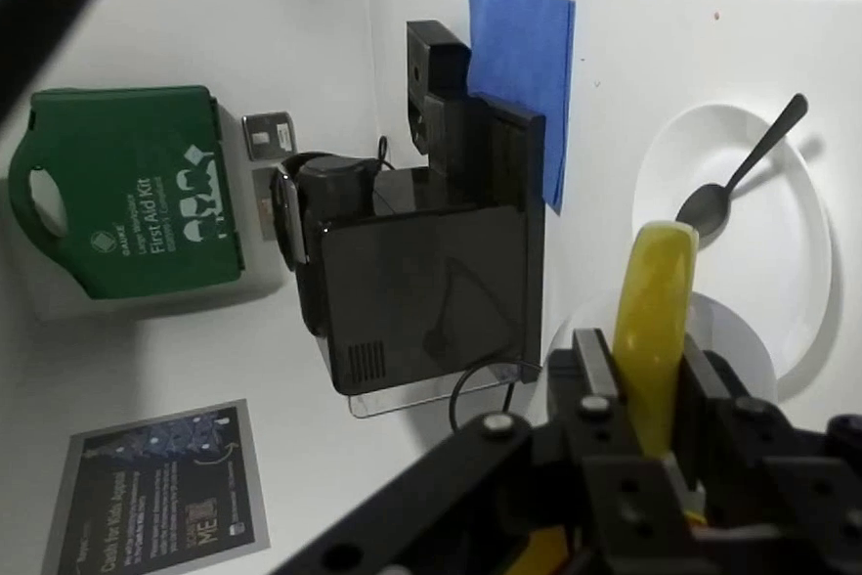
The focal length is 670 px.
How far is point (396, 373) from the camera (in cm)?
70.3
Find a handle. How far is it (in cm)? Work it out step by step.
Position in the image: (655, 320)
Opposite edges: (614, 333), (683, 342)
Apparent size = √((683 − 614)² + (342 − 333)²) = 70 px
True size ≈ 1.6 cm
Distance from the camera = focal length × true size / apparent size = 670 × 1.6 / 70 = 15.3 cm
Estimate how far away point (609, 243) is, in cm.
59.8
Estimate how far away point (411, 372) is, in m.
0.711
